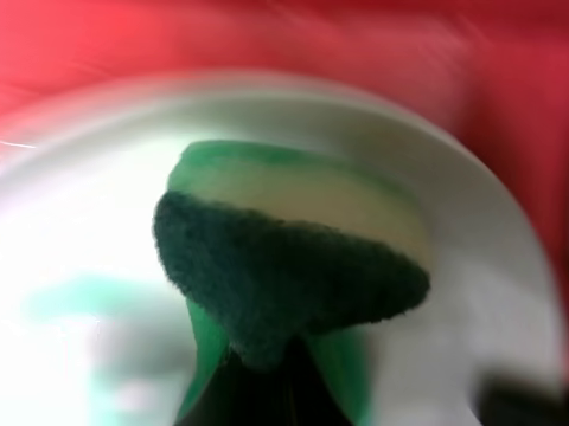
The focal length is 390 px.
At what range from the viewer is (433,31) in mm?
99

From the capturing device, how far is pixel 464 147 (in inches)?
4.38

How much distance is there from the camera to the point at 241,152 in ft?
0.30

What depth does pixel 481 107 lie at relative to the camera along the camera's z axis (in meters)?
0.11

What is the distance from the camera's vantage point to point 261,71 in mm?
88

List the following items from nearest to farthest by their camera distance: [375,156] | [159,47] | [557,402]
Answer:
[159,47] → [375,156] → [557,402]

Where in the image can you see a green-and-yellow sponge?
(291, 260)

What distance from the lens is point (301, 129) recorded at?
0.311ft

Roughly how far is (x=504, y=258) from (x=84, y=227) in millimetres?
121

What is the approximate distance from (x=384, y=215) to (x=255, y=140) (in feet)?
0.13

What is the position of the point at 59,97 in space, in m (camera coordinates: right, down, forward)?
(-0.046, -0.024, 0.077)

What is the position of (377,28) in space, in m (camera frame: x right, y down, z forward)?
(0.022, -0.045, 0.094)

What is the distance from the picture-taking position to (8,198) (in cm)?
7.9

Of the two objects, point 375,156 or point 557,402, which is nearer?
point 375,156

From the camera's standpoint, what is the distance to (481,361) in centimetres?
12.7

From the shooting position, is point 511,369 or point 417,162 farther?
point 511,369

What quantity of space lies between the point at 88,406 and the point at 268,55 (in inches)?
3.86

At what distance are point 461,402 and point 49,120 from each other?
0.14 meters
